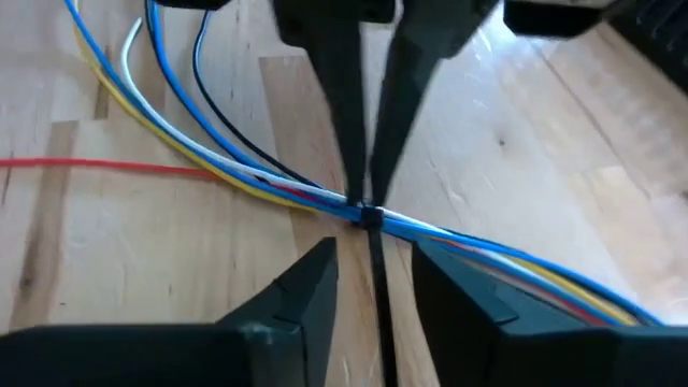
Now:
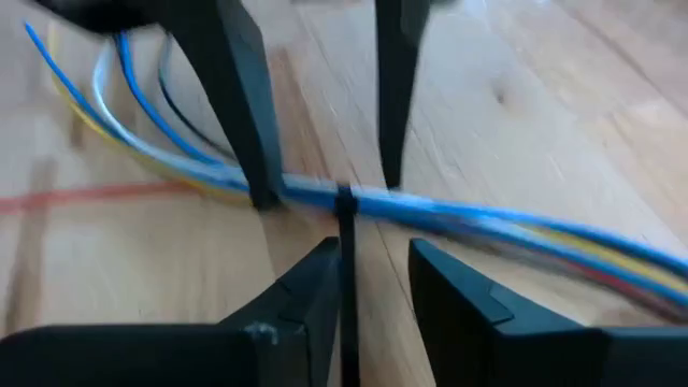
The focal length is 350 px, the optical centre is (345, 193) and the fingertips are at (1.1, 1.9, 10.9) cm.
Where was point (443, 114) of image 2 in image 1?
[454, 147]
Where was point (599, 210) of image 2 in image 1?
[570, 252]
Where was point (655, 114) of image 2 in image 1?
[615, 177]
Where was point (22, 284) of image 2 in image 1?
[38, 245]
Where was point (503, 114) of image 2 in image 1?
[503, 156]
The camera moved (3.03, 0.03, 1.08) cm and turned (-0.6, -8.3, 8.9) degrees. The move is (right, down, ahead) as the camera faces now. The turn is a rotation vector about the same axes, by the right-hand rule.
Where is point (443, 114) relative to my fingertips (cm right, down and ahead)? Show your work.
Same point in image 1: (454, 147)
Lens distortion: small
Corrected for the turn = (454, 147) rotated by (0.6, 8.3, -8.9) degrees = (503, 119)
Disparity in x = 503 − 443 = 60 px
Pixels from centre = 503 − 345 = 158 px
Depth = (focal length × move right − pixels from centre × move ahead) / disparity = (350 × 3.03 − 158 × 1.08) / 60 = (1060.5 − 170.64) / 60 = 889.86 / 60 = 14.8 cm
Right of the camera = (x − centre x) × depth / focal length = (443 − 345) × 14.8 / 350 = 4.1 cm
Down from the camera = (y − centre y) × depth / focal length = (114 − 193) × 14.8 / 350 = -3.3 cm
From the fingertips = (right, down, depth) − fingertips = (4.1, -3.3, 14.8) − (1.1, 1.9, 10.9) = (3.0, -5.2, 3.9) cm
Would closing now pinch that exact spot? no
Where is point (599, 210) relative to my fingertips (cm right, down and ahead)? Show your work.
Same point in image 1: (570, 252)
Lens distortion: small
Corrected for the turn = (570, 252) rotated by (0.6, 8.3, -8.9) degrees = (656, 211)
Disparity in x = 656 − 599 = 57 px
Pixels from centre = 656 − 345 = 311 px
Depth = (focal length × move right − pixels from centre × move ahead) / disparity = (350 × 3.03 − 311 × 1.08) / 57 = (1060.5 − 335.88) / 57 = 724.62 / 57 = 12.7 cm
Right of the camera = (x − centre x) × depth / focal length = (599 − 345) × 12.7 / 350 = 9.2 cm
Down from the camera = (y − centre y) × depth / focal length = (210 − 193) × 12.7 / 350 = 0.6 cm
From the fingertips = (right, down, depth) − fingertips = (9.2, 0.6, 12.7) − (1.1, 1.9, 10.9) = (8.1, -1.3, 1.8) cm
Would closing now pinch that exact spot? no
